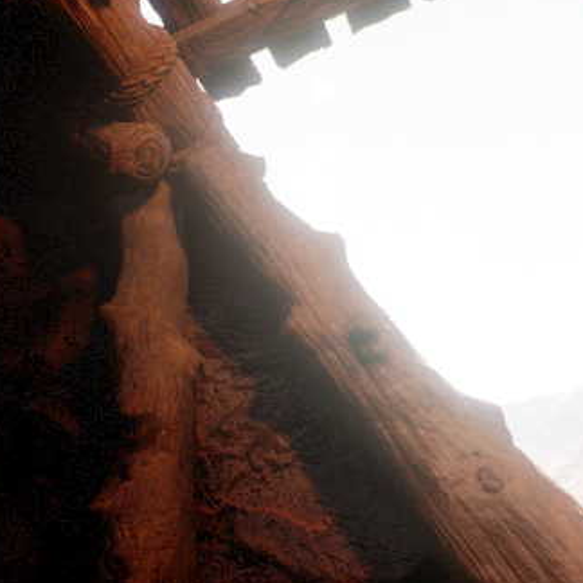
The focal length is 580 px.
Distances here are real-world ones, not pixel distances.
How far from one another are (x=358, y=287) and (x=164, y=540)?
1.18 meters

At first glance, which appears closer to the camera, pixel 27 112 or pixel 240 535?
pixel 240 535

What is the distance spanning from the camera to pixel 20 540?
285 centimetres

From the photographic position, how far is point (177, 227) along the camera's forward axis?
3103 mm

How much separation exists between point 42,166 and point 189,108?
0.98 metres

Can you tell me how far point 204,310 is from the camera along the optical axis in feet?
9.83

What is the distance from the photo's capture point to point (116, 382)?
100 inches

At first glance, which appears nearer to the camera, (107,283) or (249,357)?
(249,357)

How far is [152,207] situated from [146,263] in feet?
1.20

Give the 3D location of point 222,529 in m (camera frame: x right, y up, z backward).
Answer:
(-0.29, -0.89, -2.38)

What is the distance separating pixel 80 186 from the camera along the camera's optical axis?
130 inches

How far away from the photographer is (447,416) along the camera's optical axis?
2.02 m

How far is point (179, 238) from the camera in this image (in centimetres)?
305

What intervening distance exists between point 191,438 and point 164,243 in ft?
3.14

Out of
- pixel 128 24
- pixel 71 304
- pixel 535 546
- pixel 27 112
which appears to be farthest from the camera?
pixel 71 304

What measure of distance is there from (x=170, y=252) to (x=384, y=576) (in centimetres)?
161

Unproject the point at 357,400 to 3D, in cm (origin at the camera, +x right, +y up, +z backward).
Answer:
(21, -36, -214)

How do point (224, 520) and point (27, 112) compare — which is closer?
point (224, 520)

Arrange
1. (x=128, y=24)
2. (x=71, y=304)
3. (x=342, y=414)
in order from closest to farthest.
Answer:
(x=342, y=414), (x=128, y=24), (x=71, y=304)

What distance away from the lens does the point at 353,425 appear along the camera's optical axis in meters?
2.21

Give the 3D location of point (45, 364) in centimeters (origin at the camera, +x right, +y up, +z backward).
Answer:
(-131, -38, -300)

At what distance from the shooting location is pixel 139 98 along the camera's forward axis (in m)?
2.61

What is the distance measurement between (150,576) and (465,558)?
1011 mm
